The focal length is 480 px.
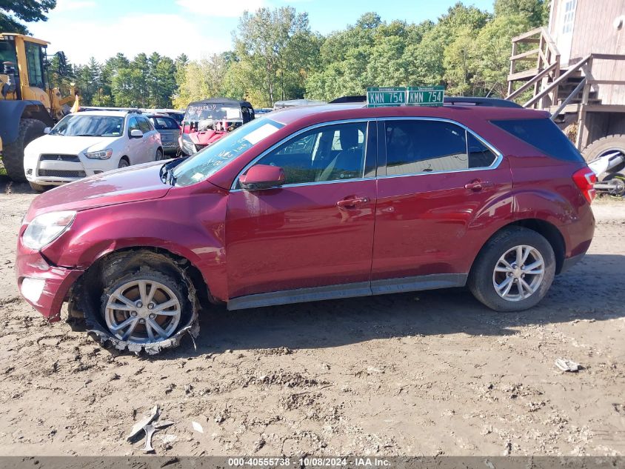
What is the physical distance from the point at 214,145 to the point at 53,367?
91.8 inches

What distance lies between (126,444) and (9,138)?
35.3 ft

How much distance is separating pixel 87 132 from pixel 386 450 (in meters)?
10.6

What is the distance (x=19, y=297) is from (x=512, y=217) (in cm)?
489

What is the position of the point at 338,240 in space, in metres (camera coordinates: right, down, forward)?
(0.21, 0.05, 3.94)

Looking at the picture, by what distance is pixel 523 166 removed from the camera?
14.2ft

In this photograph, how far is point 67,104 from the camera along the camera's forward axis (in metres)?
15.9

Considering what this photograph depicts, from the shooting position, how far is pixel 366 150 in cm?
406

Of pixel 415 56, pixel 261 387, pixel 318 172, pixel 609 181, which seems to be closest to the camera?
pixel 261 387

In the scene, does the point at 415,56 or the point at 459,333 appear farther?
the point at 415,56

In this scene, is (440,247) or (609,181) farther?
(609,181)

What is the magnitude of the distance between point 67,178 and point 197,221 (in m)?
7.57

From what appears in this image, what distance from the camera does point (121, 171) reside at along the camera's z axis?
455cm

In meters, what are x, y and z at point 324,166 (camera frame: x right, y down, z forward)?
(0.10, -0.57, 3.97)

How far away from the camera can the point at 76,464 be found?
2636 mm

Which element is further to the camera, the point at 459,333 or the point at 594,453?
the point at 459,333

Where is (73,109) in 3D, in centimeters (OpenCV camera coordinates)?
(-740, -388, 1477)

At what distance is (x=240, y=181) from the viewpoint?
3.77m

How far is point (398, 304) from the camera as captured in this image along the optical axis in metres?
4.75

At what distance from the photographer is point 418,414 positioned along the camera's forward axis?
307cm

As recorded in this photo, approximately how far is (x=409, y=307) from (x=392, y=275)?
2.17 ft

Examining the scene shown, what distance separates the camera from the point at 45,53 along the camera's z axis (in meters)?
13.5

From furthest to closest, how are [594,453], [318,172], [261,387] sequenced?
[318,172], [261,387], [594,453]
